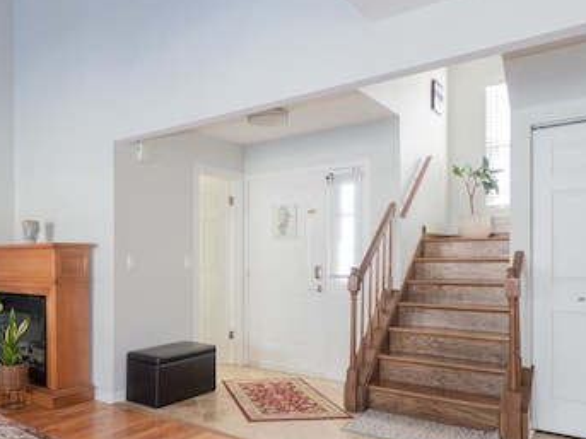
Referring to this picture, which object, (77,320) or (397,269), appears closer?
(77,320)

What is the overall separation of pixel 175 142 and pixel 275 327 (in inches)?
90.8

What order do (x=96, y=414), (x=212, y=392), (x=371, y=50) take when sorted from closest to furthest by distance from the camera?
(x=371, y=50), (x=96, y=414), (x=212, y=392)

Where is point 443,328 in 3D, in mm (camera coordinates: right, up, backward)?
(1251, -956, -4691)

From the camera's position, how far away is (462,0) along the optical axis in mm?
2751

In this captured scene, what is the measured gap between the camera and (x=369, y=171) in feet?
17.4

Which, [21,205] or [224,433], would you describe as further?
[21,205]

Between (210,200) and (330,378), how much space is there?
239 cm

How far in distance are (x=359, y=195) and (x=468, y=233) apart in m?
1.19

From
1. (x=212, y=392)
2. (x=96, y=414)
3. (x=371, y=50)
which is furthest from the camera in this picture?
(x=212, y=392)

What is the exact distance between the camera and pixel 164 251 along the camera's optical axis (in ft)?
15.2

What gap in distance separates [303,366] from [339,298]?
83cm

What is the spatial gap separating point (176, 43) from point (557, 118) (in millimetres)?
2755

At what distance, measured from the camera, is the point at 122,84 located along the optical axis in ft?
13.7

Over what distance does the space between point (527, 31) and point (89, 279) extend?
348 centimetres

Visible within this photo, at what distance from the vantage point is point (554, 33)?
2.57m

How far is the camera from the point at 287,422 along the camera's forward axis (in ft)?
12.5

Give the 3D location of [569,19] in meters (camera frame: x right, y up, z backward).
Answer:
(1.16, 0.85, -2.52)

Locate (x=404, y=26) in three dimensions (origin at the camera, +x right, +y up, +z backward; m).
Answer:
(0.55, 1.00, -2.89)

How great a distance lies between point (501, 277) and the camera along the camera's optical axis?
16.3 ft

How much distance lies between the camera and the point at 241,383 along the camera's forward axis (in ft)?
16.2

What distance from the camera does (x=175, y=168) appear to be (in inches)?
189

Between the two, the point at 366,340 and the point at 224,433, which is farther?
the point at 366,340
